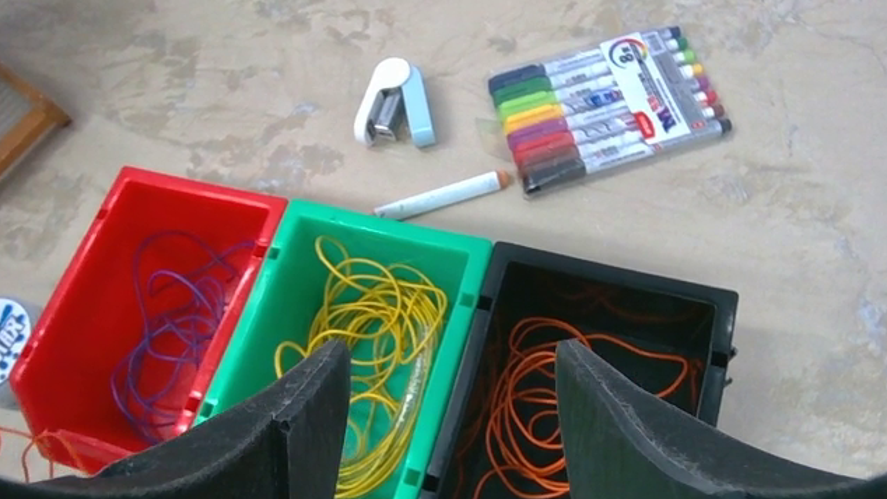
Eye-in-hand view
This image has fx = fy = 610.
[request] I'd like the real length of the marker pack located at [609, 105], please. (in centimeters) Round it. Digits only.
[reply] 14
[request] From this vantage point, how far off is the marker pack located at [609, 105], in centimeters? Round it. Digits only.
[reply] 41
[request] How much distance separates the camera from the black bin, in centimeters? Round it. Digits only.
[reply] 31
